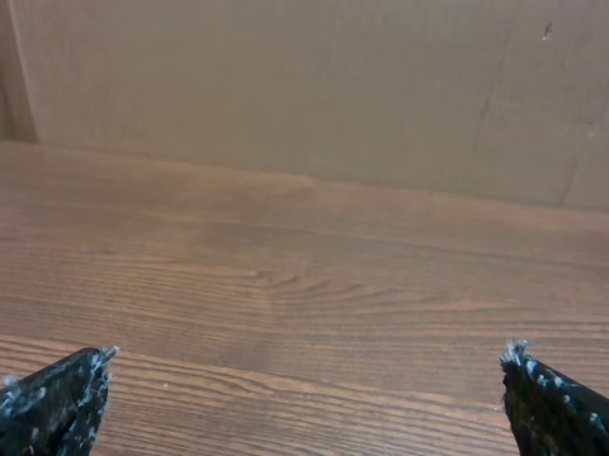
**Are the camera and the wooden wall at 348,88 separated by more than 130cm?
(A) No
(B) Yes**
(A)

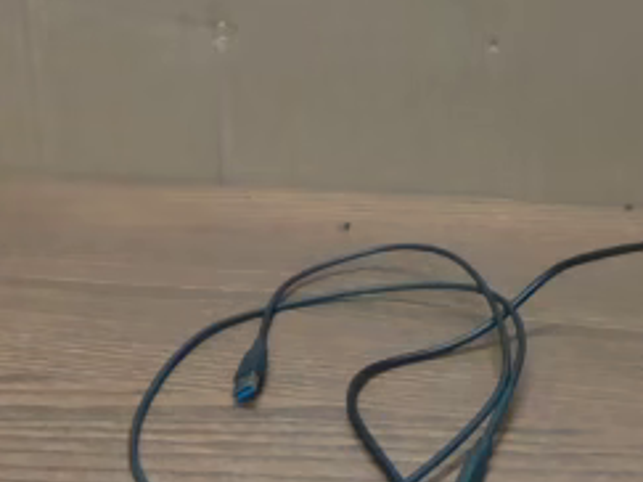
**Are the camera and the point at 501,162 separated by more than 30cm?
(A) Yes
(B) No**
(A)

